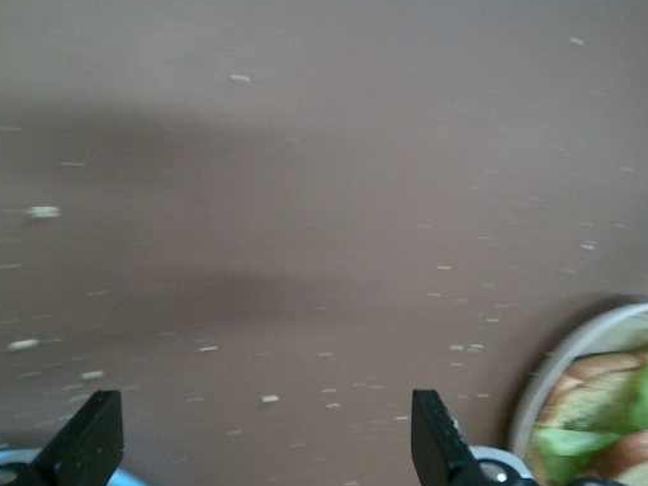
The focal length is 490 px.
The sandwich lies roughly 0.32 meters from the fingertips.
